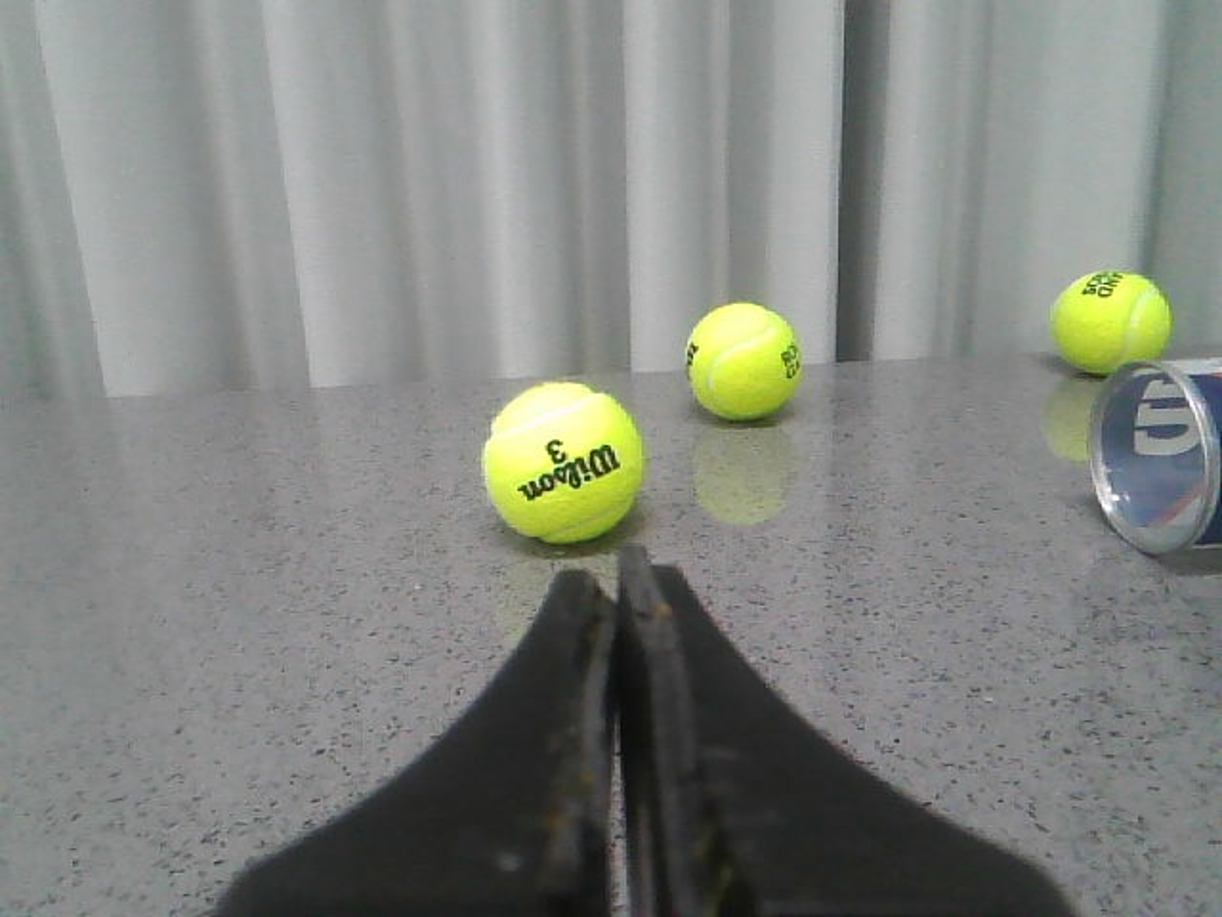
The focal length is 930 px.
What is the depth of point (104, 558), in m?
0.409
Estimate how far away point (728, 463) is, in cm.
48.4
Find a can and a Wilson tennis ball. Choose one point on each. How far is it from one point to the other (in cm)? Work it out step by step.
Can: pixel (1156, 419), depth ≈ 37.9 cm
Wilson tennis ball: pixel (1110, 316), depth ≈ 57.4 cm
Gap in the image plane ≈ 10.5 cm
Depth gap = 57.4 - 37.9 = 19.5 cm
Total distance = sqrt(gap in the image plane^2 + depth gap^2) = sqrt(10.5^2 + 19.5^2) = 22.1 cm
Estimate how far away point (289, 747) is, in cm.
27.5
